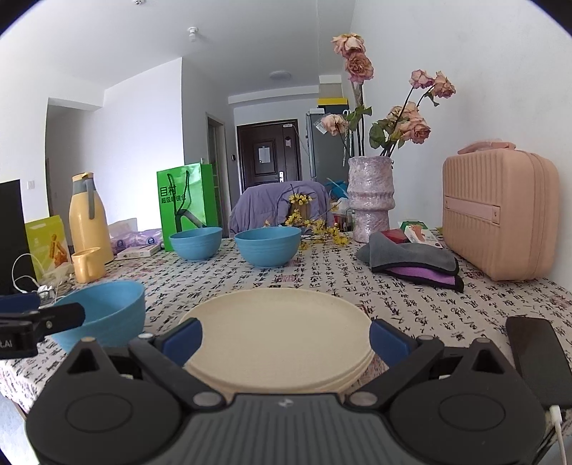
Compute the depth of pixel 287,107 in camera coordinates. 447.7 cm
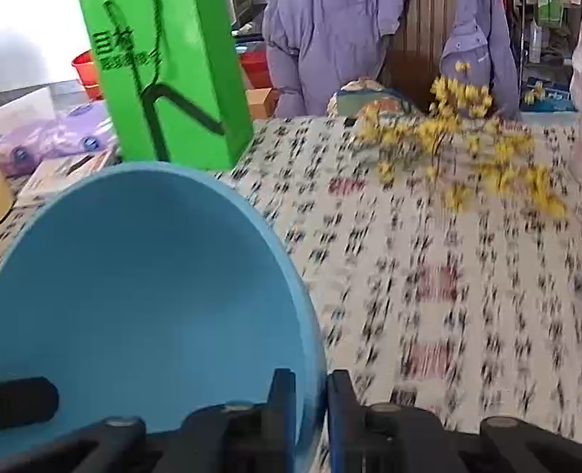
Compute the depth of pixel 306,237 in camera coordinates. 57.8 cm
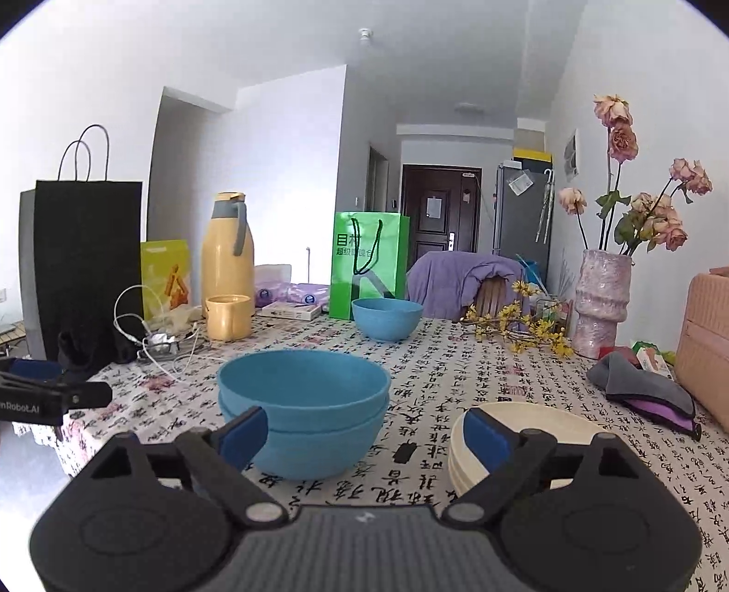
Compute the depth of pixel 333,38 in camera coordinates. 230.8 cm
